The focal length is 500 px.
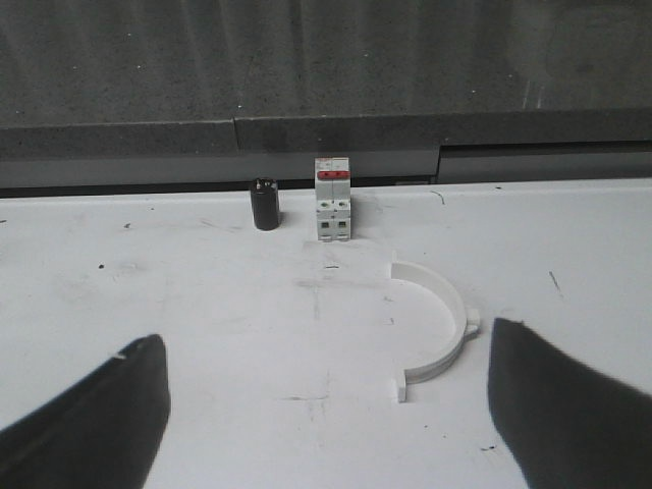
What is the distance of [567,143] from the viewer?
56.7cm

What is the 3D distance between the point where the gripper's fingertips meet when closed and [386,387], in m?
0.293

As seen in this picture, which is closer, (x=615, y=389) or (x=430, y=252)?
(x=615, y=389)

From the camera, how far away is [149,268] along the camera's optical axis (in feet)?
1.651

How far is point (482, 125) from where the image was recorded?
20.80 inches

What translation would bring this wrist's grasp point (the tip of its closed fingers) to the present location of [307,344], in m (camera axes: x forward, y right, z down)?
(0.309, -0.016, 0.063)

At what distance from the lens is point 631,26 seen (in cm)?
68.8

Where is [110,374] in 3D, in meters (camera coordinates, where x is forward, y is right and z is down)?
(0.093, -0.039, 0.026)

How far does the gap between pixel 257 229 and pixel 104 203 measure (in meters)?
0.192

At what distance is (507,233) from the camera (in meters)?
0.523

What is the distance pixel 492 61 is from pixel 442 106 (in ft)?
0.441

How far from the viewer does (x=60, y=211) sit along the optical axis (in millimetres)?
579

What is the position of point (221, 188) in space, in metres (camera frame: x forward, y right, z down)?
(0.603, -0.121, -0.053)

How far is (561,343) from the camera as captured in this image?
418 millimetres

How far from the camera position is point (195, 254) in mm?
516

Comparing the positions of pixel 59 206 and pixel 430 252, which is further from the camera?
pixel 59 206

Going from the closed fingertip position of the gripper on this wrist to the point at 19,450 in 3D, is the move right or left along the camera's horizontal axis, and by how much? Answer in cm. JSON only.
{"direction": "left", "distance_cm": 4.6}

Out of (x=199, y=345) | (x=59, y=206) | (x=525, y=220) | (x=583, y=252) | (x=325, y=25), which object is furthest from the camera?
(x=325, y=25)

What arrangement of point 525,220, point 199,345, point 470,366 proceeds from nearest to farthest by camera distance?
point 470,366 → point 199,345 → point 525,220

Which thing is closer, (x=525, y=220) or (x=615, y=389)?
(x=615, y=389)

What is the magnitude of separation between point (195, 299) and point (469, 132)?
32.8cm

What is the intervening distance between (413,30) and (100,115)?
432 millimetres

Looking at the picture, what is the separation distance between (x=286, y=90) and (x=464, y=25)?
11.97 inches

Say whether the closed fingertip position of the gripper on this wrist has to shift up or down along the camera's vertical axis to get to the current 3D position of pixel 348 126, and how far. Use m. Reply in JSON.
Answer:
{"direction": "up", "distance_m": 0.144}

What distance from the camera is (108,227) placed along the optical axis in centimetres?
55.4

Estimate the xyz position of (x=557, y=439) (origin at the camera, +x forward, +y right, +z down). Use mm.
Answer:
(89, 41, 36)

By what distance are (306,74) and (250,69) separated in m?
0.073
